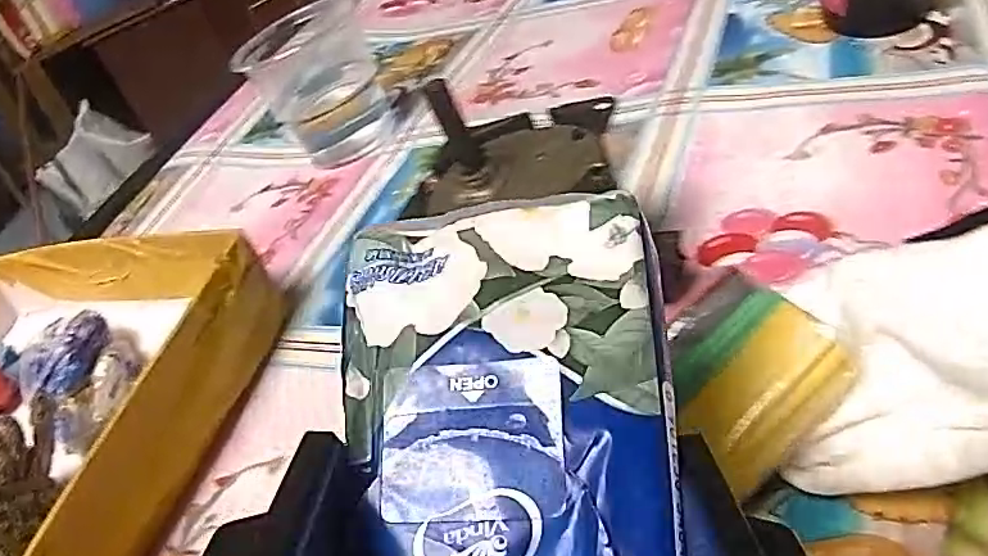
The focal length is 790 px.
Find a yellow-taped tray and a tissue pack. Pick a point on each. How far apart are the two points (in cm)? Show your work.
Yellow-taped tray: at (99, 537), depth ≈ 22.2 cm
Tissue pack: at (506, 352), depth ≈ 11.9 cm
Gap across the image ≈ 15.3 cm
Depth gap = 22.2 - 11.9 = 10.3 cm
Total distance = √(gap across the image² + depth gap²) = √(15.3² + 10.3²) = 18.4 cm
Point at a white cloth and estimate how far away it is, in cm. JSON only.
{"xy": [983, 340], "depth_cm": 14.3}
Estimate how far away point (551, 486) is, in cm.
10.7
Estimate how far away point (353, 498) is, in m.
0.113
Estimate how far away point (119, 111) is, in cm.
193.3
